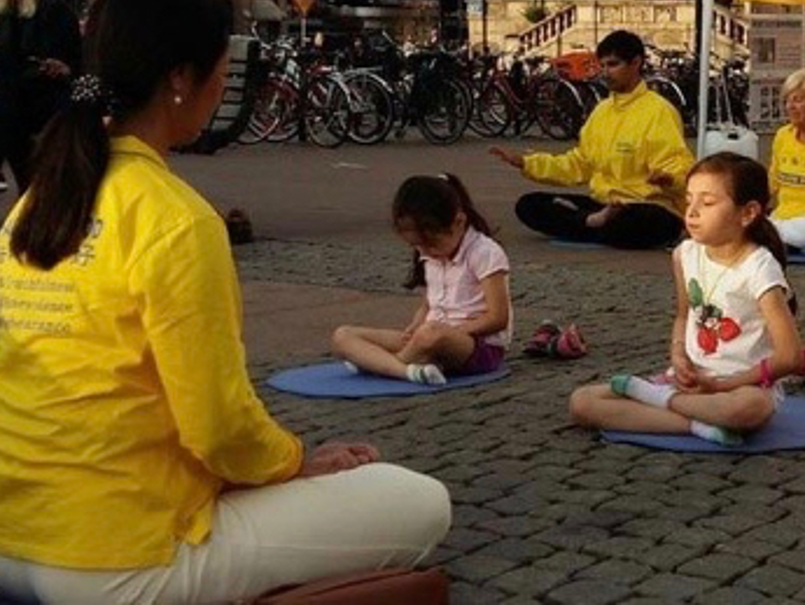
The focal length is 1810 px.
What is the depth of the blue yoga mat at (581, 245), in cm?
1117.2
